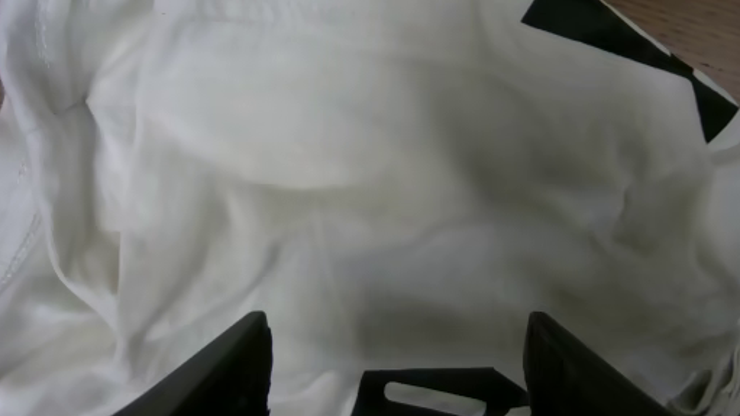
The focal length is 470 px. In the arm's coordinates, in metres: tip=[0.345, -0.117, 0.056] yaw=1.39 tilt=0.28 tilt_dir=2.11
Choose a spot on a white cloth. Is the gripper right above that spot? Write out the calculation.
White cloth: at (374, 154)
Where the gripper would land: (360, 222)
Gap right in the image ~ 0.005 m
Gap up in the image ~ 0.022 m
Image right, in the arm's axes = (cos(yaw), sin(yaw)) = (cos(1.39), sin(1.39)) = (0.180, 0.984)
Image up, in the arm's axes = (-sin(yaw), cos(yaw)) = (-0.984, 0.180)
Move = gap right * image right + gap up * image up = 0.005 * (0.180, 0.984) + 0.022 * (-0.984, 0.180) = (-0.021, 0.009) m
Target = tip + move = (0.345, -0.117) + (-0.021, 0.009) = (0.324, -0.108) m
Length of the move = sqrt((-0.021)**2 + 0.009**2) = 0.023 m
Lined up (within 0.02 m)? 0.023 >= 0.02, so no
